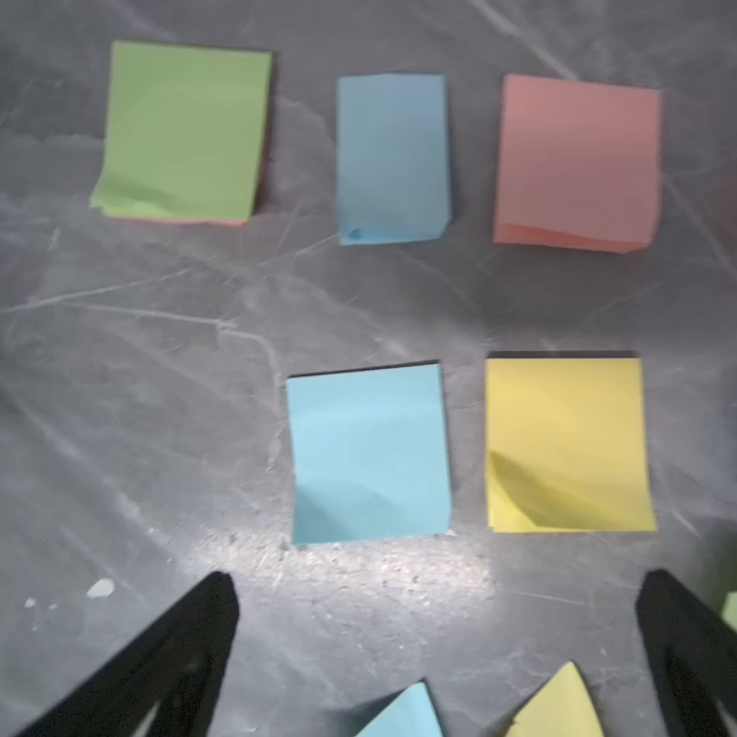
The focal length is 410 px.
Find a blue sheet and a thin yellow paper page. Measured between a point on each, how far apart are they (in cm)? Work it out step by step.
Blue sheet: at (392, 111), depth ≈ 20.2 cm
Thin yellow paper page: at (564, 408), depth ≈ 20.7 cm
Offset in the image plane ≈ 16.0 cm
Depth offset = 20.7 − 20.2 = 0.5 cm
Distance = √(offset in the image plane² + depth offset²) = √(16.0² + 0.5²) = 16.0 cm
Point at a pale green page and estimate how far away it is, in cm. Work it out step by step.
Pixel: (188, 98)
Edge pixels: (173, 218), (188, 46)
Size in the image = √((188 − 173)² + (218 − 46)²) = 173 px
True size ≈ 8.0 cm
Depth = focal length × true size / size in the image = 410 × 8.0 / 173 = 19.0 cm
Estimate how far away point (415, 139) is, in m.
0.201
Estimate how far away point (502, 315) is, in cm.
20.9
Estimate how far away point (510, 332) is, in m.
0.210
